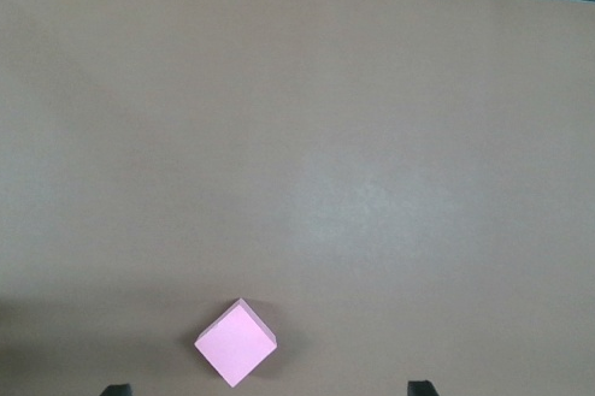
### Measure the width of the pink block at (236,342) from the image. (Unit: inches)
2.6 in

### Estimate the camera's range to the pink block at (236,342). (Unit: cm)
47.3 cm

